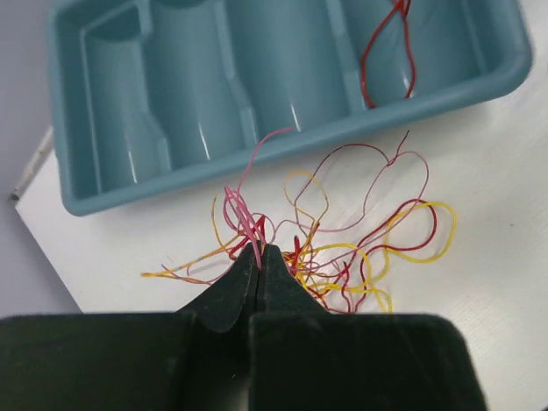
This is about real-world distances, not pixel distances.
[INFO] d(pixel 521,185, pixel 1,145): 73.4 cm
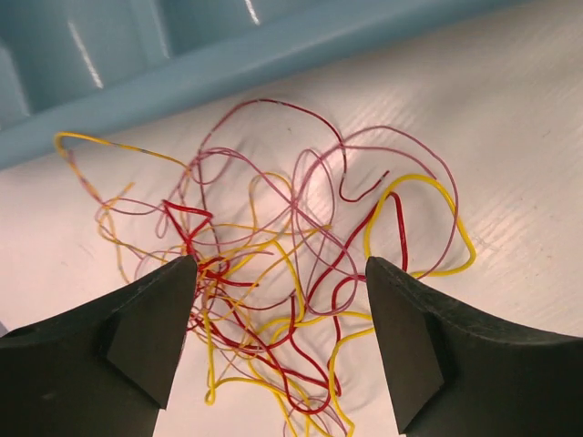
[INFO] d(pixel 446,99, pixel 226,55): 12.0 cm
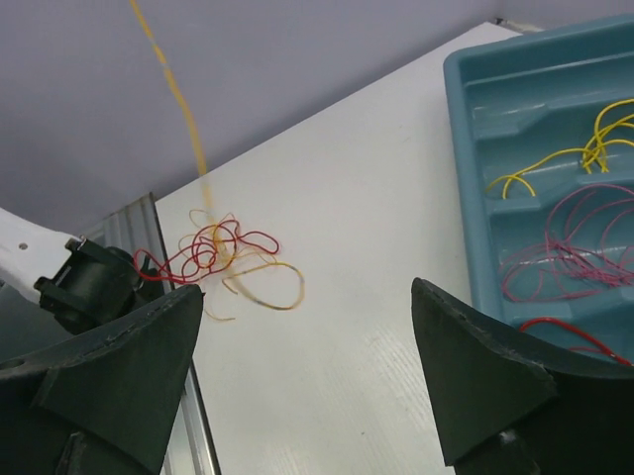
[INFO] d(pixel 315,378, pixel 332,121): 44.6 cm
